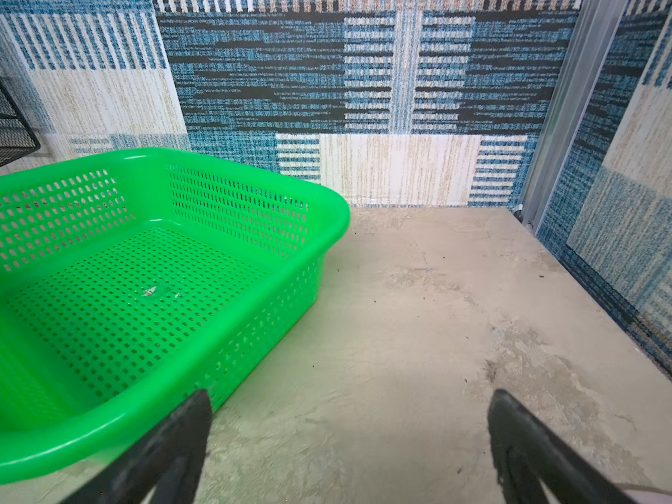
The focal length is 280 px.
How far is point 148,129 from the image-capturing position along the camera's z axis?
47.2 centimetres

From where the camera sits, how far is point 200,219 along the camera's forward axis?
411 millimetres

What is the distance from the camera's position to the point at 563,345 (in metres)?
0.25

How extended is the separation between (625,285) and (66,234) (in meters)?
0.68

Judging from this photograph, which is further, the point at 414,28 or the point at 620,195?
the point at 414,28

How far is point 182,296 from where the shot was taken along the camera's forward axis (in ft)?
1.03

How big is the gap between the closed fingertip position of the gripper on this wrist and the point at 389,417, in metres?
0.14

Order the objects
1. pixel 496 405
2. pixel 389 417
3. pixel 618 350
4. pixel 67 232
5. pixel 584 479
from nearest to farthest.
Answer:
pixel 584 479
pixel 496 405
pixel 389 417
pixel 618 350
pixel 67 232

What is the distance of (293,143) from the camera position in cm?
46.6

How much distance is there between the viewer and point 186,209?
42.1 centimetres

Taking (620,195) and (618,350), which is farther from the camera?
(620,195)

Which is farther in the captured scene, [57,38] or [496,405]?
[57,38]

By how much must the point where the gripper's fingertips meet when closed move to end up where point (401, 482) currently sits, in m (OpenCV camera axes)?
(0.036, 0.087, 0.083)

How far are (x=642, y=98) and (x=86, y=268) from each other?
2.166 ft

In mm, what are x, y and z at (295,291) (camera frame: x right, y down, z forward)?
(-33, 31, 239)

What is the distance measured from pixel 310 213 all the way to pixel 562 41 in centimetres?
40.6

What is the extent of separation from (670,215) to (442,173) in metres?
0.27

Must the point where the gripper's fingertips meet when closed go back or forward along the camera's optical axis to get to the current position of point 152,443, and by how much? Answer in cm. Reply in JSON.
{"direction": "back", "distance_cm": 2.3}

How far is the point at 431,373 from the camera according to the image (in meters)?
0.24

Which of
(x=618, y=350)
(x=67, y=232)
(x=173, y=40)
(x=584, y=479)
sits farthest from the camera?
(x=173, y=40)

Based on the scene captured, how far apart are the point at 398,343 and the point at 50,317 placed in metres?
0.34

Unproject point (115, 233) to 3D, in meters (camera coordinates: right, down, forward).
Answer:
(-0.308, -0.024, 0.413)

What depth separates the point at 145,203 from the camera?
16.92 inches

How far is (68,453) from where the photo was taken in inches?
4.46

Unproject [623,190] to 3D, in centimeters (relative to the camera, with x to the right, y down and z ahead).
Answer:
(33.5, -6.6, 31.1)

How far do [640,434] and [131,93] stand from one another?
683 millimetres

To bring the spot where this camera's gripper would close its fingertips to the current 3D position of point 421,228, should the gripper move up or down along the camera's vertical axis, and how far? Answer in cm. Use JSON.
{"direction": "up", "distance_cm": 8.4}
